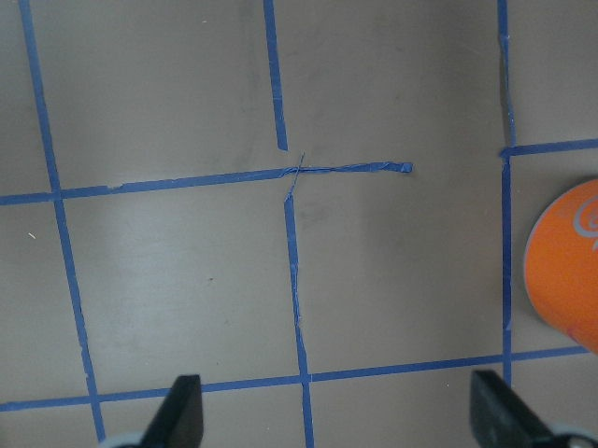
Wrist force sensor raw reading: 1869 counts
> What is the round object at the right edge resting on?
It is resting on a flat grey-brown surface marked with blue lines.
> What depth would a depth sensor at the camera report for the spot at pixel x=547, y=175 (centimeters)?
Looks like 47.2 cm.
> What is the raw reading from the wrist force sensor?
The wrist force sensor reads 1869 counts.
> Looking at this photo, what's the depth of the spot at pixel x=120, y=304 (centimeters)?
It's 48.2 cm away.
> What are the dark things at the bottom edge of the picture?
They look like the fingers of the gripper.
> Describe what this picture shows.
A robot's wrist camera looks down at a grey-brown surface marked with a grid of blue lines, with part of a round orange object at the right and dark gripper fingers at the bottom.
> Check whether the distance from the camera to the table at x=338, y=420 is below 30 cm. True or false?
False.
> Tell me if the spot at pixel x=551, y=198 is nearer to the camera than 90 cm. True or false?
True.
